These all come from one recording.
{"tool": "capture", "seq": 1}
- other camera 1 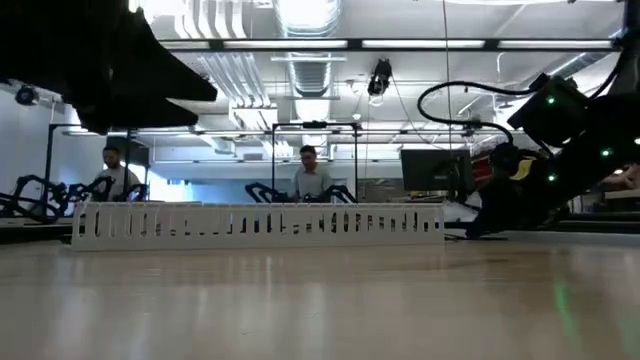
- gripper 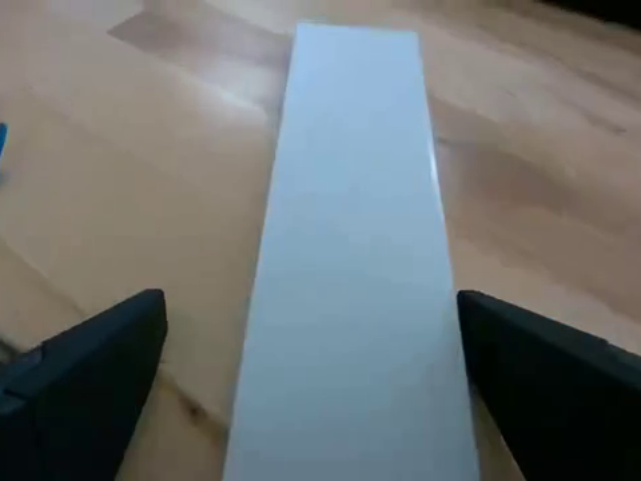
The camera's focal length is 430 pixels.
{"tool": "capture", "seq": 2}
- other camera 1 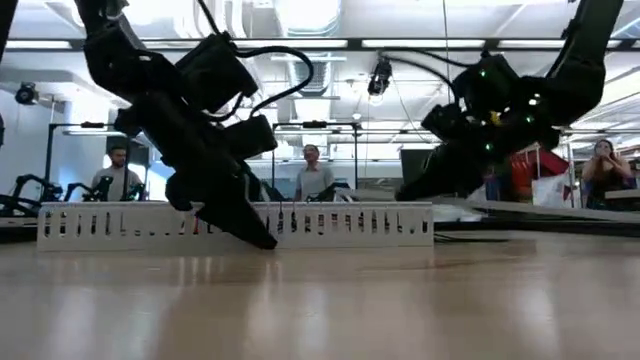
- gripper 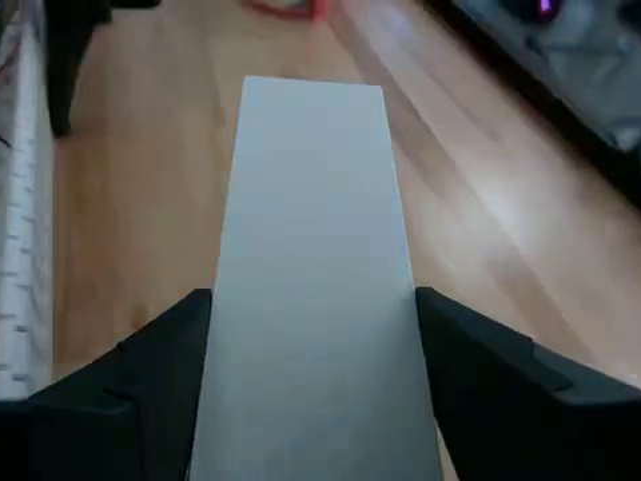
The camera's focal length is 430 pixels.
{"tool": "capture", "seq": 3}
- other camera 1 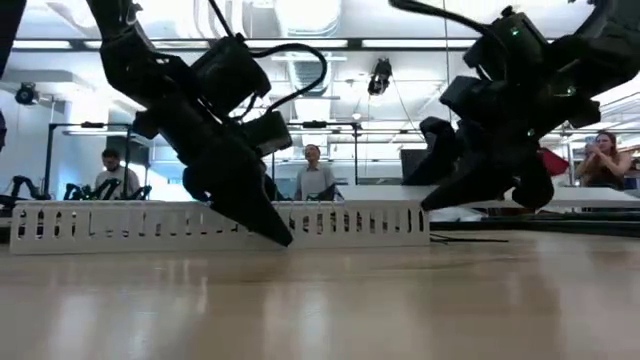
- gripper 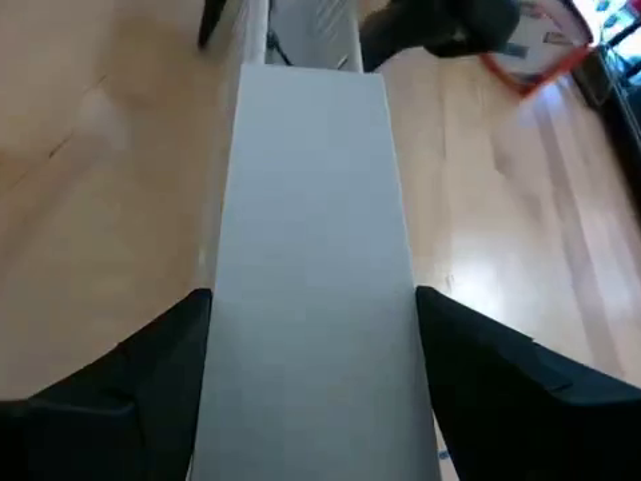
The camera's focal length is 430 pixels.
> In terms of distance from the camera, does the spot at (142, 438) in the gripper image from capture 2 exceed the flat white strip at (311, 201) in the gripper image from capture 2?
No
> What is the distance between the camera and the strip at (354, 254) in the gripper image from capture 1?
105 millimetres or so.
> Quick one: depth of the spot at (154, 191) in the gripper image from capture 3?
Estimated at 149 millimetres.
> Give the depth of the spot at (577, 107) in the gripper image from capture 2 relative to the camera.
Looks like 311 millimetres.
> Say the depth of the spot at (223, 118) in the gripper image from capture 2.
236 millimetres or so.
